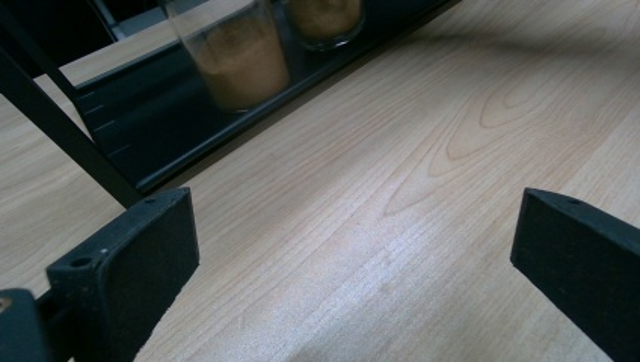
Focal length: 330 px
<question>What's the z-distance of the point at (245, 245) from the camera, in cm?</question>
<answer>In camera coordinates, the point at (245, 245) has a depth of 18.0 centimetres.</answer>
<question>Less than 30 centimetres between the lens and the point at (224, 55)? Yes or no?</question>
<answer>Yes</answer>
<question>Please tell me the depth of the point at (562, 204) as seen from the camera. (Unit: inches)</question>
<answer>In this image, the depth of the point at (562, 204) is roughly 3.1 inches.</answer>
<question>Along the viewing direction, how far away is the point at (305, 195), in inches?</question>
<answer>The range from the camera to the point at (305, 195) is 7.7 inches.</answer>
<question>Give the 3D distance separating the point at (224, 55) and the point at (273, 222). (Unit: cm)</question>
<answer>From the point at (224, 55) to the point at (273, 222) it is 13.1 centimetres.</answer>
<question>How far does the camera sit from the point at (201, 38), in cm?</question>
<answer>The range from the camera to the point at (201, 38) is 22.9 centimetres.</answer>
